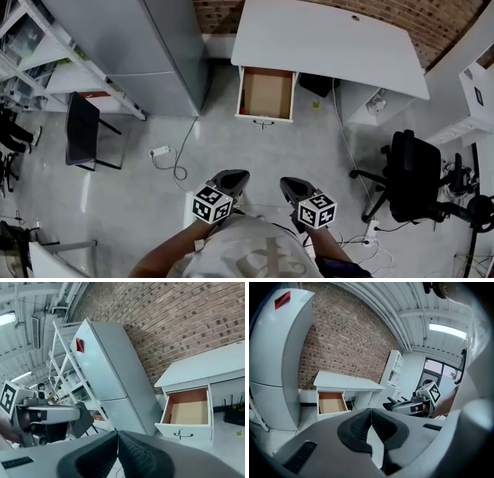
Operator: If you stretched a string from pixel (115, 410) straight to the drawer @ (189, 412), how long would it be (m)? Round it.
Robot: roughly 0.79 metres
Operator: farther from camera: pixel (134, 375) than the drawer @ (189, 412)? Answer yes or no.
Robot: yes
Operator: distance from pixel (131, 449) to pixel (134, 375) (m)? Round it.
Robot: roughly 1.04 metres
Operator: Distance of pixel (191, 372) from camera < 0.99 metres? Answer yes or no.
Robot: yes
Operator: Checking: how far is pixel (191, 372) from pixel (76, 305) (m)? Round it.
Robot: roughly 2.36 metres
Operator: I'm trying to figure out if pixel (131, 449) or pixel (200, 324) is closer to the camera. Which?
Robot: pixel (131, 449)
